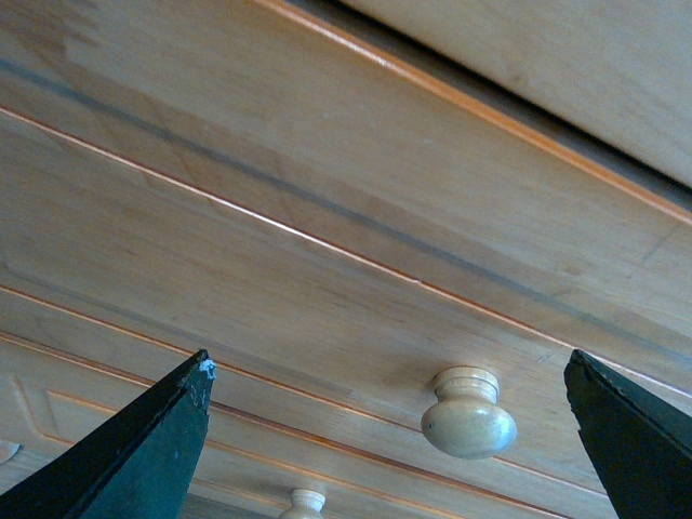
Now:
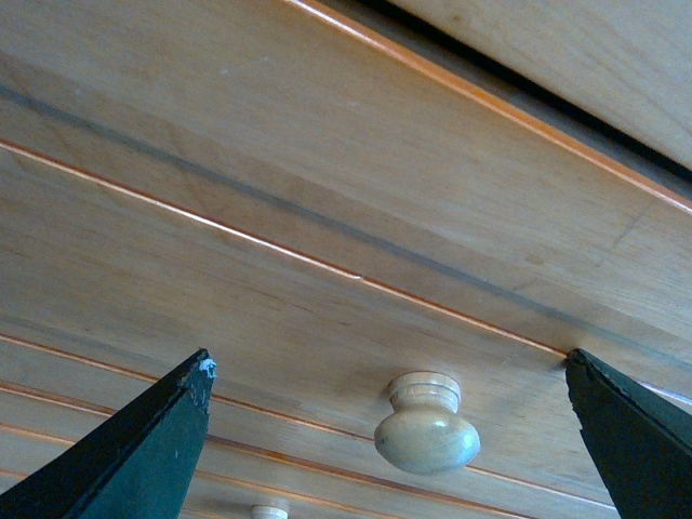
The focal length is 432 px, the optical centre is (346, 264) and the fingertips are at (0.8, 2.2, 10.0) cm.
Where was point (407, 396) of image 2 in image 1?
[451, 387]
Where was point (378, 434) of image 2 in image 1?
[426, 418]
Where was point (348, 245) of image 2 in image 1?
[411, 254]
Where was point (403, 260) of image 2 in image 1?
[457, 267]
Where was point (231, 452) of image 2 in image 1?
[280, 435]
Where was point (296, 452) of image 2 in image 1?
[341, 438]
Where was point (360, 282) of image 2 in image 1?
[418, 285]
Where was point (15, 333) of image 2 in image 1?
[112, 319]
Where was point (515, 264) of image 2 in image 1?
[554, 274]
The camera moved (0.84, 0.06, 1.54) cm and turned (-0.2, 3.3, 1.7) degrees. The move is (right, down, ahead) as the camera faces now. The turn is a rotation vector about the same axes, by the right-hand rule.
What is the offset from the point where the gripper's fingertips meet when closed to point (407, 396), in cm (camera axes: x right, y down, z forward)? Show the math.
In image 1: (451, 387)
Lens distortion: small
Corrected for the turn = (451, 387) rotated by (0.2, -3.3, -1.7) degrees = (428, 381)
Shift in x = 428 - 407 = 21 px
Pixels from centre = 428 - 346 = 82 px
Depth = (focal length * move right - pixels from centre * move ahead) / shift = (432 * 0.84 - 82 * 1.54) / 21 = (362.88 - 126.28) / 21 = 236.6 / 21 = 11.3 cm
Right of the camera = (x - centre x) * depth / focal length = (407 - 346) * 11.3 / 432 = 1.6 cm
Down from the camera = (y - centre y) * depth / focal length = (396 - 264) * 11.3 / 432 = 3.5 cm
Offset = (right, down, depth) - fingertips = (1.6, 3.5, 11.3) - (0.8, 2.2, 10.0) = (0.8, 1.3, 1.3) cm
Between the fingers? maybe
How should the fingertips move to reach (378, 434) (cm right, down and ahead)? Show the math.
In image 1: (426, 418)
Lens distortion: small
Corrected for the turn = (426, 418) rotated by (0.2, -3.3, -1.7) degrees = (405, 413)
Shift in x = 405 - 378 = 27 px
Pixels from centre = 405 - 346 = 59 px
Depth = (focal length * move right - pixels from centre * move ahead) / shift = (432 * 0.84 - 59 * 1.54) / 27 = (362.88 - 90.86) / 27 = 272.02 / 27 = 10.1 cm
Right of the camera = (x - centre x) * depth / focal length = (378 - 346) * 10.1 / 432 = 0.7 cm
Down from the camera = (y - centre y) * depth / focal length = (434 - 264) * 10.1 / 432 = 4.0 cm
Offset = (right, down, depth) - fingertips = (0.7, 4.0, 10.1) - (0.8, 2.2, 10.0) = (-0.1, 1.8, 0.1) cm
Between the fingers? maybe
